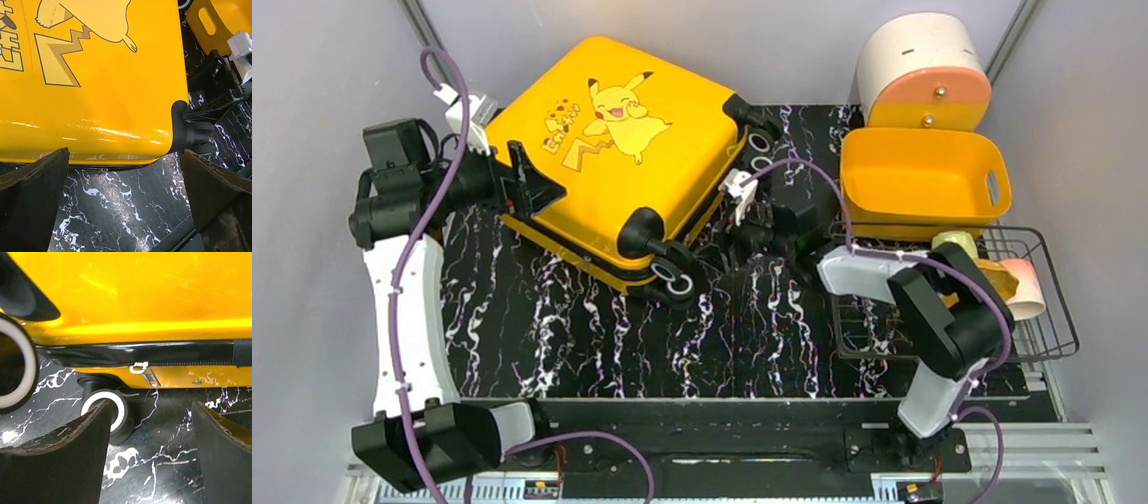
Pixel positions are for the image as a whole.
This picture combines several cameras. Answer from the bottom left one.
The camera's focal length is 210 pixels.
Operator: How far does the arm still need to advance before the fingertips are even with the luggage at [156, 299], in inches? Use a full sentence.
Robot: Moving straight along its axis, the tool tip reaches the level of the luggage at [156, 299] after 0.9 in.
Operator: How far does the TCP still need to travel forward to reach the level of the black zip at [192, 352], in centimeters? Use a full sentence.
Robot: In the gripper's forward direction, the gap from the tips to the black zip at [192, 352] measures 2.1 cm.
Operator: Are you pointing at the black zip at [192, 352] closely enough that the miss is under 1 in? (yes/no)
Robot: No.
